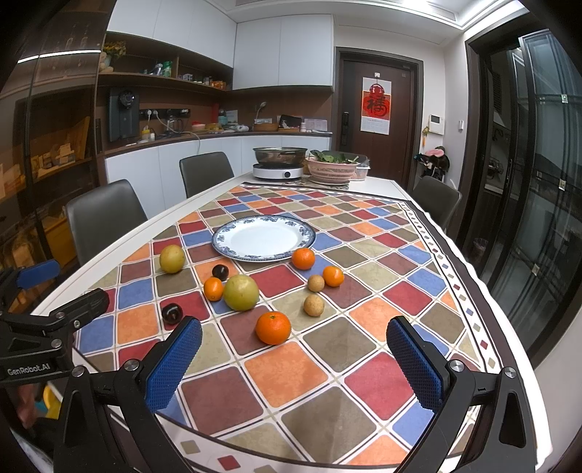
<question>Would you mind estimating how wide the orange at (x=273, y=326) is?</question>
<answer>It measures about 4.0 centimeters.</answer>
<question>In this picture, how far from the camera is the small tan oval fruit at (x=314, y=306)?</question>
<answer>27.7 centimeters, roughly.</answer>
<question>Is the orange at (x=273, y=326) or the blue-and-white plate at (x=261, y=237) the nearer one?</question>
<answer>Going with the orange.</answer>
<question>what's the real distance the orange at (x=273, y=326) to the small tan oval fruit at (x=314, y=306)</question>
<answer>It comes to 6.6 centimeters.</answer>
